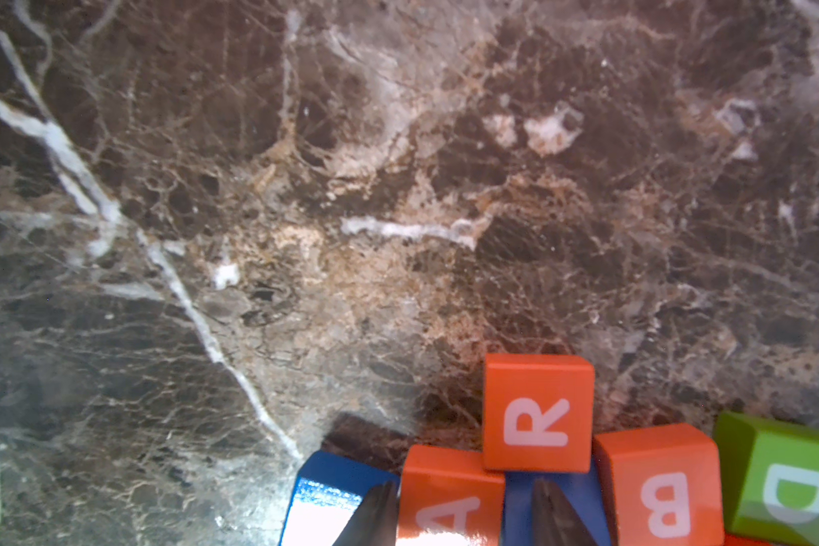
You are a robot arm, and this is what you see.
Give the horizontal offset in the image from the fingertips to the block located at (452,512). Measure in centimeters. left: 0.2
Guess how far the block located at (452,512) is from the lens. Measure in centimeters. 9.5
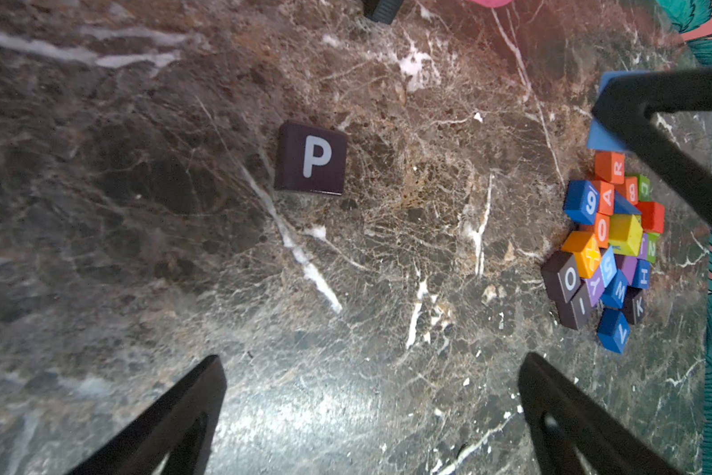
Give the horizontal offset in the image from the fingertips to the block located at (606,199). Measure in centimeters. right: 23.3
Guess how far the block located at (606,199) is from the lens. Measure in centimeters. 29.6
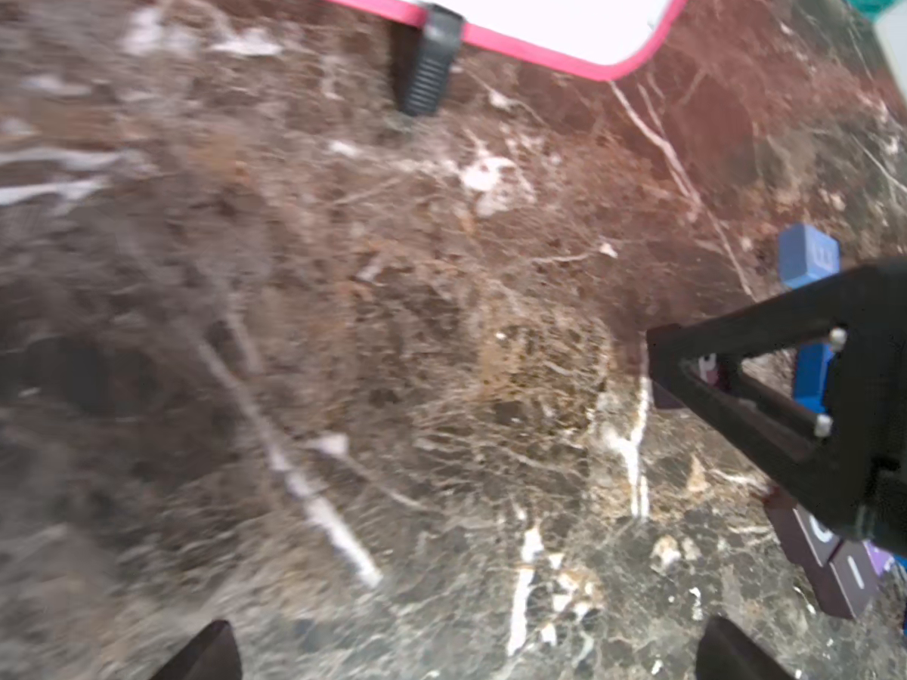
Give the horizontal offset in the image from the fingertips to the blue block located at (807,258). Measure in centimeters. right: 18.3
Guess how far the blue block located at (807,258) is from the lens. Measure in centimeters. 27.1
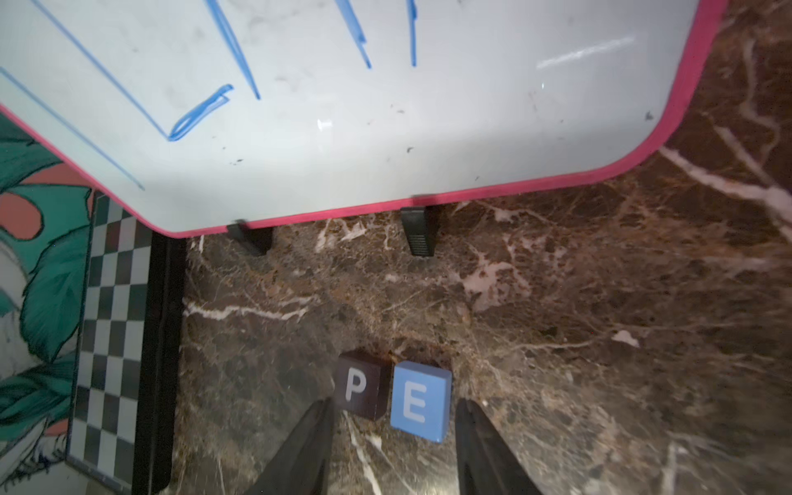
Give the horizontal offset in the image from the fingertips to the whiteboard located at (386,128). Measure in centimeters. left: 0.3
Guess how far the whiteboard located at (386,128) is from the lens. Measure in centimeters. 12.4
